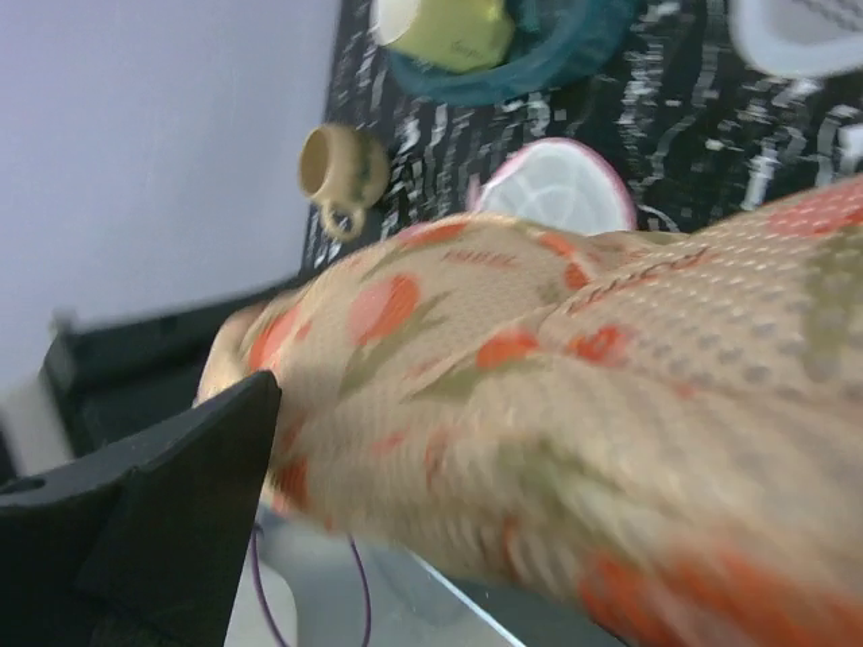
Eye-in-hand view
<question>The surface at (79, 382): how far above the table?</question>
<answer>33.9 cm</answer>
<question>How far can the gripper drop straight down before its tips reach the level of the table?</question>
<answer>27.0 cm</answer>
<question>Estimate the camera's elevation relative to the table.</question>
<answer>36.6 cm</answer>
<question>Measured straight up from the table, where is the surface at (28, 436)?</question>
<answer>35.4 cm</answer>
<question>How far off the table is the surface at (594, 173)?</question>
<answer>2.6 cm</answer>
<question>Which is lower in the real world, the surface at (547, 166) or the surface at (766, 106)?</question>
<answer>the surface at (766, 106)</answer>
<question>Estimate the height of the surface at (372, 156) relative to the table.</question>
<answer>3.8 cm</answer>
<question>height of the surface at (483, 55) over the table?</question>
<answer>3.0 cm</answer>
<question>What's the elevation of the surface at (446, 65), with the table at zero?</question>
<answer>5.6 cm</answer>
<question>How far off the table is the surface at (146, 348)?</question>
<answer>31.7 cm</answer>
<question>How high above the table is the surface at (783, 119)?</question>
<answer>0.0 cm</answer>
